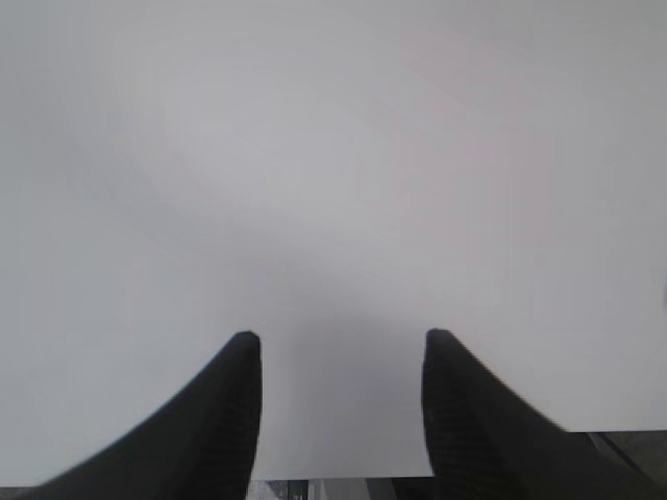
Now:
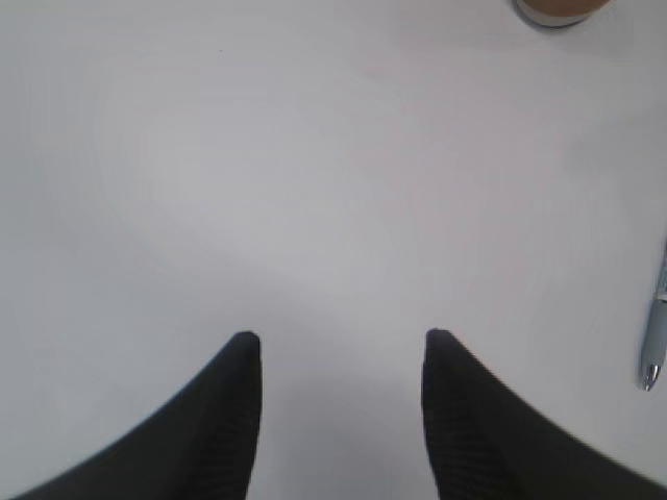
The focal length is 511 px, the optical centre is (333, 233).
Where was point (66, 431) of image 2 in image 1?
[89, 350]
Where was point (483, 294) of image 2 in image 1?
[510, 216]
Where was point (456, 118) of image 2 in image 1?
[489, 24]
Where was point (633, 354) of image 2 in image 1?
[665, 278]
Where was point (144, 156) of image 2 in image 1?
[152, 69]
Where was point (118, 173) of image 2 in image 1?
[126, 87]
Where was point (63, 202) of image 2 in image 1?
[71, 119]
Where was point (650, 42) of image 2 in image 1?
out of view
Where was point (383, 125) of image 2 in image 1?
[408, 33]
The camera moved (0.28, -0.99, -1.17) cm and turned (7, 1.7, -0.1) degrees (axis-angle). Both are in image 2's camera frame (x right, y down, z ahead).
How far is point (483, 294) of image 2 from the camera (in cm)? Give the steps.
Match in image 1: (510, 216)
Lens distortion: small
Corrected for the turn = (510, 216) rotated by (-7, -1.7, 0.1) degrees = (494, 279)
Disparity in y = 279 - 294 = -15 px
Pixels from centre = 279 - 233 = 46 px
Depth = (focal length * move down - pixels from centre * move ahead) / disparity = (511 * (-0.99) - 46 * (-1.17)) / (-15) = (-505.89 - (-53.82)) / (-15) = -452.07 / (-15) = 30.1 cm
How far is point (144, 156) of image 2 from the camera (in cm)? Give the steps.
Match in image 1: (152, 69)
Lens distortion: small
Corrected for the turn = (152, 69) rotated by (-7, -1.7, 0.1) degrees = (141, 134)
Disparity in y = 134 - 156 = -22 px
Pixels from centre = 134 - 233 = -99 px
Depth = (focal length * move down - pixels from centre * move ahead) / disparity = (511 * (-0.99) - (-99) * (-1.17)) / (-22) = (-505.89 - 115.83) / (-22) = -621.72 / (-22) = 28.3 cm
